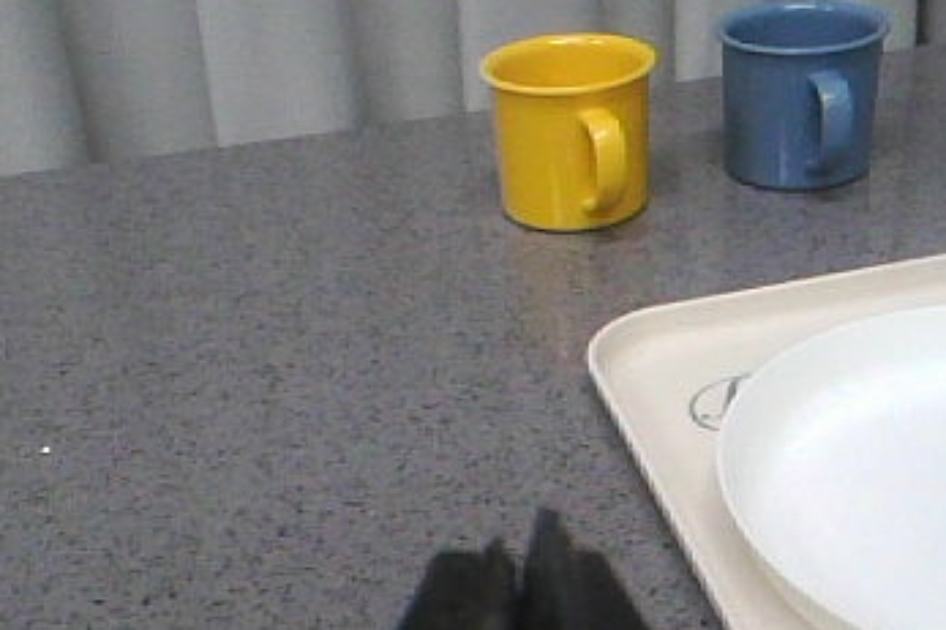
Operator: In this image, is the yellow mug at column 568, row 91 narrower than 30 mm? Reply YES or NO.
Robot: NO.
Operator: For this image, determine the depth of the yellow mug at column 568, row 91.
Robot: 558 mm.
